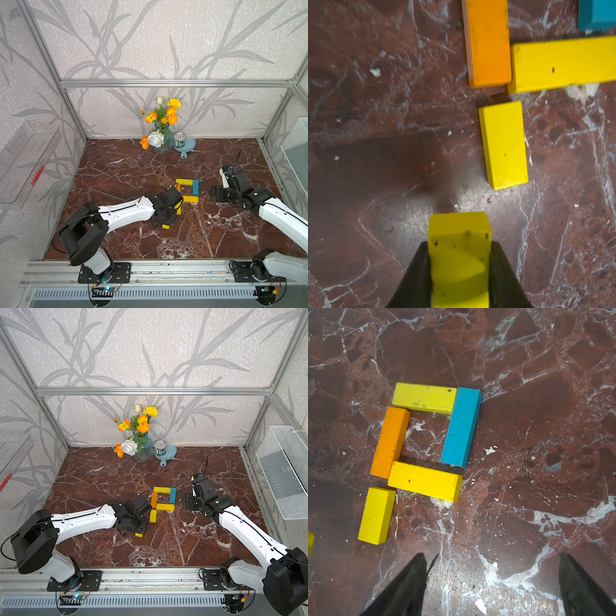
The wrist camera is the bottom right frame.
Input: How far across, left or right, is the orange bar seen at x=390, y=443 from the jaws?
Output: My estimate is 13.3 cm left.
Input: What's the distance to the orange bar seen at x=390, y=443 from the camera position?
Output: 25.0 cm.
